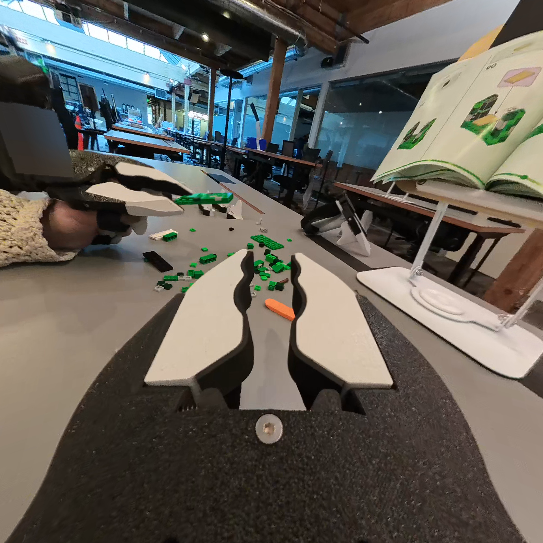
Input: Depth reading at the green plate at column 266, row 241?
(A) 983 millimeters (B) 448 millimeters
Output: B
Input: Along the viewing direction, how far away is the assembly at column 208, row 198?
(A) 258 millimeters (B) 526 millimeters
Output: A
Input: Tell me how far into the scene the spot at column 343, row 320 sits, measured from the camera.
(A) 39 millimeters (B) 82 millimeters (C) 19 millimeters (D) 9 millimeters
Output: B
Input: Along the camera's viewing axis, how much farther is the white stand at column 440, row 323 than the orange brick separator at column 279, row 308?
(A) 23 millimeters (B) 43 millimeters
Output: B
